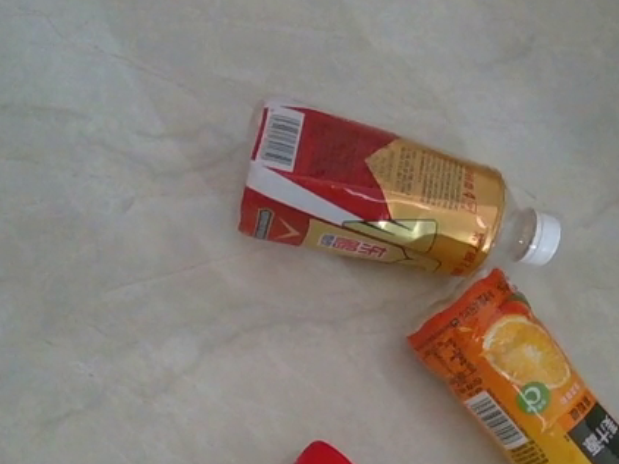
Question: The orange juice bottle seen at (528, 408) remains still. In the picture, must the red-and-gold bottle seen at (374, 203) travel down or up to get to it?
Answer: Down.

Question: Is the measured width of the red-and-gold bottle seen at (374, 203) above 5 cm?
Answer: Yes.

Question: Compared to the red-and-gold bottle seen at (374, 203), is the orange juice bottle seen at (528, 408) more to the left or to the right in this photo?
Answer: Right.

